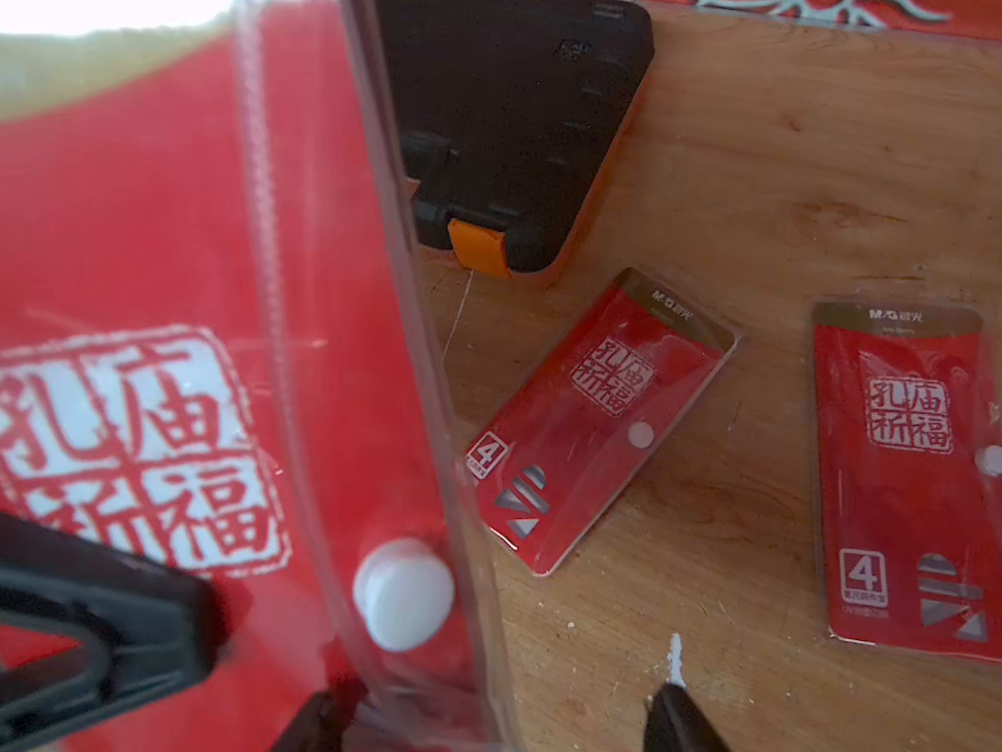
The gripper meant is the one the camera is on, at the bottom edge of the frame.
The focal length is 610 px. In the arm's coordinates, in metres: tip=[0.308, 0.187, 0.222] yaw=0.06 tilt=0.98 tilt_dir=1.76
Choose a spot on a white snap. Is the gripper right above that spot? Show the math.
White snap: pixel (404, 595)
Where the gripper would land: (582, 732)
Gap right in the image ≈ -0.010 m
Gap up in the image ≈ 0.015 m
Image right, in the arm's axes = (cos(yaw), sin(yaw)) = (cos(0.06), sin(0.06)) = (0.998, 0.060)
Image up, in the arm's axes = (-sin(yaw), cos(yaw)) = (-0.060, 0.998)
Move = gap right × image right + gap up × image up = -0.010 × (0.998, 0.060) + 0.015 × (-0.060, 0.998) = (-0.011, 0.014) m
Goal = tip + move = (0.308, 0.187) + (-0.011, 0.014) = (0.297, 0.201) m
Length of the move = √((-0.011)² + 0.014²) = 0.018 m
Lined up (within 0.02 m)? 0.018 < 0.02, so yes
